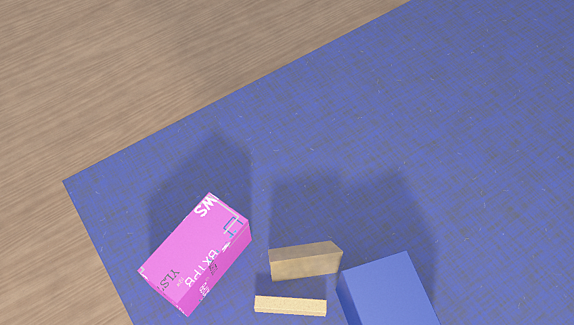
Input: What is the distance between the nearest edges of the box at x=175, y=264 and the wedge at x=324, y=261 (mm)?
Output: 23
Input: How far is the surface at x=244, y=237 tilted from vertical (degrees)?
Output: 0
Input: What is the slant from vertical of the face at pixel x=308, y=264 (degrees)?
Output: 0
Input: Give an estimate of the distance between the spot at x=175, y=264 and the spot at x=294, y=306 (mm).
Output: 137
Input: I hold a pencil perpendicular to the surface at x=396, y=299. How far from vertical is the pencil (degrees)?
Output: 0
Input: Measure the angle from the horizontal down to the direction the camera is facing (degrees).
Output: 61
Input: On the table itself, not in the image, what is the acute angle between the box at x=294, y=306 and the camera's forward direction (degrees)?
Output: 86
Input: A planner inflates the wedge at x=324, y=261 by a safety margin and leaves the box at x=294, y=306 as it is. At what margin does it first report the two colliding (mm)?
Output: 22
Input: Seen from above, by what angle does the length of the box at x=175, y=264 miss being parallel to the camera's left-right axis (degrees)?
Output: 53
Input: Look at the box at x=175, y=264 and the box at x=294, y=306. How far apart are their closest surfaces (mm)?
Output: 49
